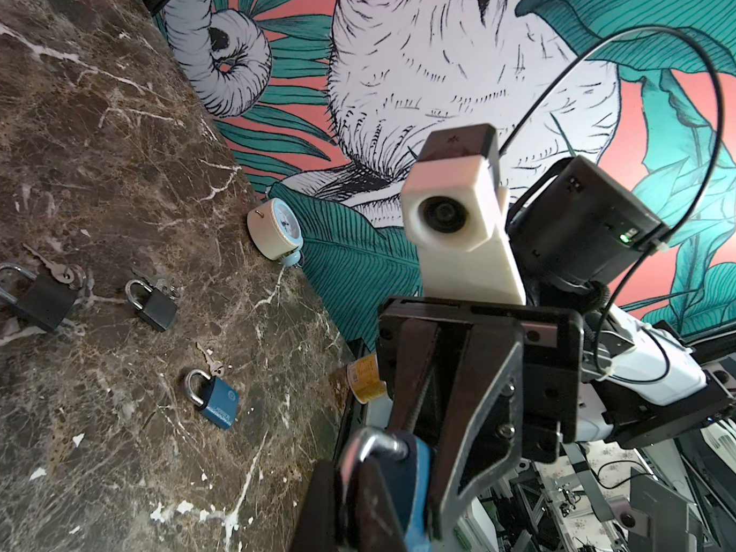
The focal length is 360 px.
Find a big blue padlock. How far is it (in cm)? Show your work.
Location: (213, 396)
Opposite edges: (185, 376), (235, 415)
Span in pixels = √((235 - 185)² + (415 - 376)²) = 63 px
Actual span ≈ 6.2 cm
Depth = focal length · actual span / span in pixels = 360 · 6.2 / 63 = 35.4 cm
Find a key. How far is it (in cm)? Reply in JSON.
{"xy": [62, 275], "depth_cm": 28.6}
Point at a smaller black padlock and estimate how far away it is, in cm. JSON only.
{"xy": [156, 311], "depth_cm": 33.8}
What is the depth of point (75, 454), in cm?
24.3
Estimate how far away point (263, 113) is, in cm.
68.8
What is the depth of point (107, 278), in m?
0.320
